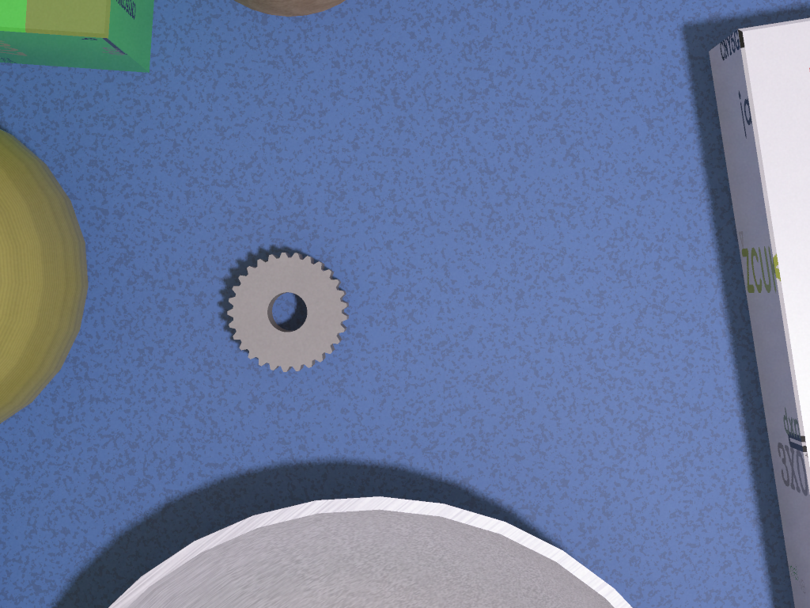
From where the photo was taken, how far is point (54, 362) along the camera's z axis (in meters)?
0.365

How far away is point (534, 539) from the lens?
1.206 ft

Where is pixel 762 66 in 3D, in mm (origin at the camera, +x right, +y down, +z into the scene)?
(83, -55, 370)

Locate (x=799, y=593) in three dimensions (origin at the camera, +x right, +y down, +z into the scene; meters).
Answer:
(0.099, 0.072, 0.399)

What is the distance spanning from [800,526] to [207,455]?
14.8cm

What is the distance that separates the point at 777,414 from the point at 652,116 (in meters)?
0.081

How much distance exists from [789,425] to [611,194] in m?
0.074

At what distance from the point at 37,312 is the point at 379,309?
0.093 meters

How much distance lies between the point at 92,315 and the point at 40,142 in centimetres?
4.6

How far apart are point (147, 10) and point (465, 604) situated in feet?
0.548

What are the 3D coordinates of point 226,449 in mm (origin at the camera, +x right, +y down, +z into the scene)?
(-46, 37, 407)

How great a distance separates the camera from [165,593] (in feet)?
1.234

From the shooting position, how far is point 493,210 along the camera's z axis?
40.7 cm

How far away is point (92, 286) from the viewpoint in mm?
407

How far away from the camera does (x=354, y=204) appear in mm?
407

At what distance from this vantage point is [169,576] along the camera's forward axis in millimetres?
369

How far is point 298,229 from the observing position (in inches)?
16.01

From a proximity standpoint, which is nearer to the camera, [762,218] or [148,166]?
[762,218]

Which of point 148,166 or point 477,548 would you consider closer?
point 477,548

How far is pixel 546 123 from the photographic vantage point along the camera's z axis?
40.7cm
